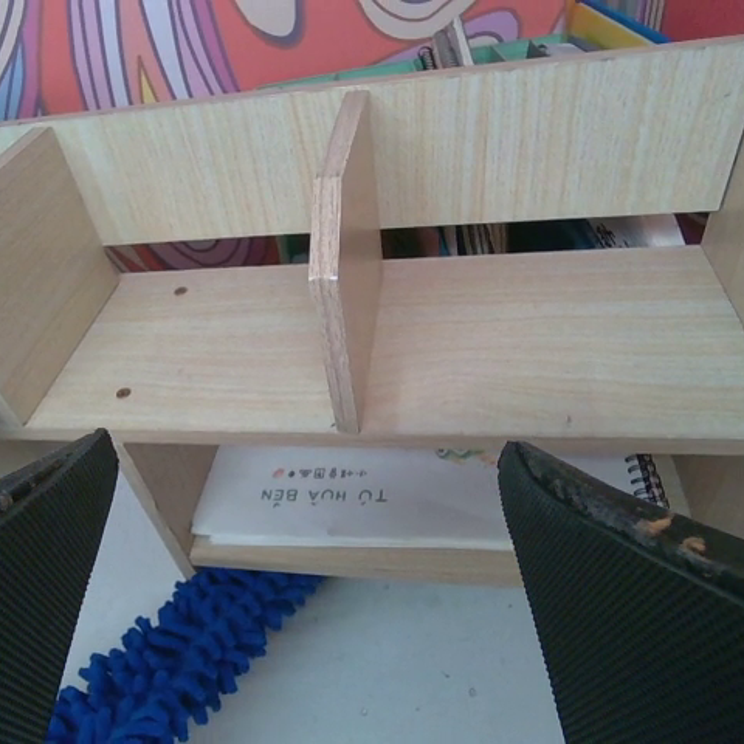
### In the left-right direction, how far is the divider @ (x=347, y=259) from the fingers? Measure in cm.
Close to 1.5 cm right.

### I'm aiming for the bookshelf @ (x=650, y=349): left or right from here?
Going by the photo, right.

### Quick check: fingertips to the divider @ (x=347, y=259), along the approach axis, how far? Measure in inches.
Close to 4.7 in.

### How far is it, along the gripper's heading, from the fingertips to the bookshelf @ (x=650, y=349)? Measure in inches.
Approx. 4.7 in.

